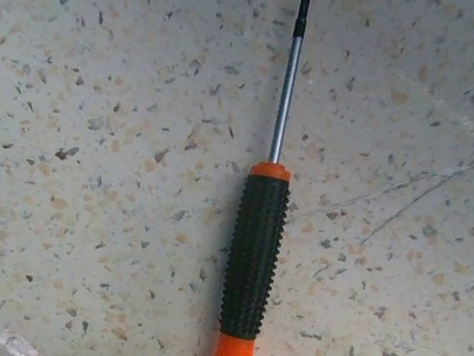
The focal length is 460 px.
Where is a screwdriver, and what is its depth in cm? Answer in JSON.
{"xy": [259, 221], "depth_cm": 11.7}
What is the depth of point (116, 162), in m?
0.127
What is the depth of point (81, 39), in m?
0.126
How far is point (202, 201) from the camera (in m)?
0.127
